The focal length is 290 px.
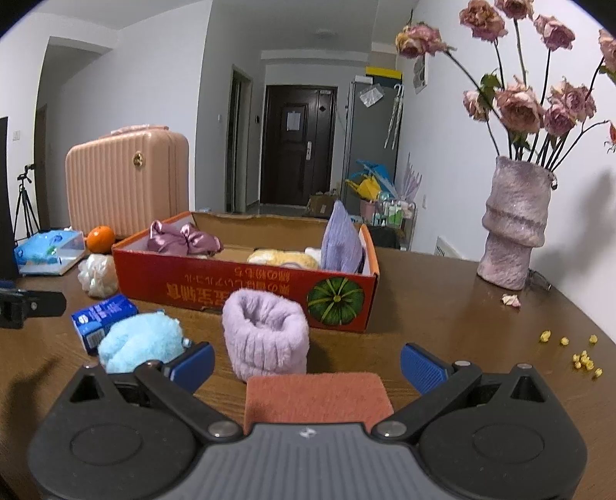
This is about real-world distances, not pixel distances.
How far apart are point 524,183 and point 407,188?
1998mm

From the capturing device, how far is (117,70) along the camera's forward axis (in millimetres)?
2053

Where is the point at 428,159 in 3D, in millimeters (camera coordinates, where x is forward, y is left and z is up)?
(1662, -788, 782)

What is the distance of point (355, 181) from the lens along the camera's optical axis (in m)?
2.693

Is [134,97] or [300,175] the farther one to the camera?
[300,175]

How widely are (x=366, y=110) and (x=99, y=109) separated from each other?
308.6cm

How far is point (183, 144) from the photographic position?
532mm

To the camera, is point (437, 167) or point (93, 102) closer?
point (437, 167)

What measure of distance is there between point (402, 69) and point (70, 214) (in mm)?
3264

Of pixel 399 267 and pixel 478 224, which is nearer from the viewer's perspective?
pixel 399 267

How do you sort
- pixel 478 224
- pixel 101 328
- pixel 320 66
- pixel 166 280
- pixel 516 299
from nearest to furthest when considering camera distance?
pixel 101 328, pixel 166 280, pixel 516 299, pixel 478 224, pixel 320 66

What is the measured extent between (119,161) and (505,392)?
64.2 cm

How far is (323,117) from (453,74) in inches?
135.14

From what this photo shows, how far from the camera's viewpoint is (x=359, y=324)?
11.95 inches

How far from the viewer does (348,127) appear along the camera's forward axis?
2.640 meters

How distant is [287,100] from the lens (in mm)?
4052

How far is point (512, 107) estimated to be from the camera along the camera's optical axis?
24.7 centimetres

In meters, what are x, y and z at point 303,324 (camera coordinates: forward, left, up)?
(0.227, 0.004, -0.037)

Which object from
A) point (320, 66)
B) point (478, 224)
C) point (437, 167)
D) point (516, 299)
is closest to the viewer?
point (516, 299)

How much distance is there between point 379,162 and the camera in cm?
276.0

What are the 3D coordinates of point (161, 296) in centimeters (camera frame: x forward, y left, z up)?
(32.2, 18.2, -2.3)

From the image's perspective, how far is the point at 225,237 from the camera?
20.47 inches

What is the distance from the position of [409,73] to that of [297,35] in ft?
6.420
